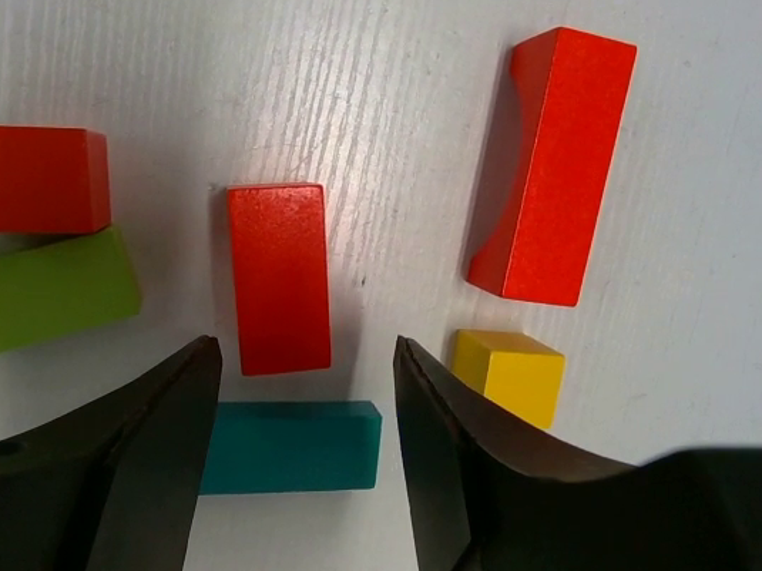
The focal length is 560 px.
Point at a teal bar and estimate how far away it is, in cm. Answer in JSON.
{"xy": [289, 446], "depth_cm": 17.1}
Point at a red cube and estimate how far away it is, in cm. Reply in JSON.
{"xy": [39, 178], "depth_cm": 13.0}
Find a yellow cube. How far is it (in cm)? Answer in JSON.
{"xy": [510, 376], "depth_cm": 16.5}
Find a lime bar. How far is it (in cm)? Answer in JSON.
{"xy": [32, 294], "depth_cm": 14.6}
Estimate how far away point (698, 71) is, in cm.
18.2
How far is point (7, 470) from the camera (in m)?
0.059
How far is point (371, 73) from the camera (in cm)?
16.3
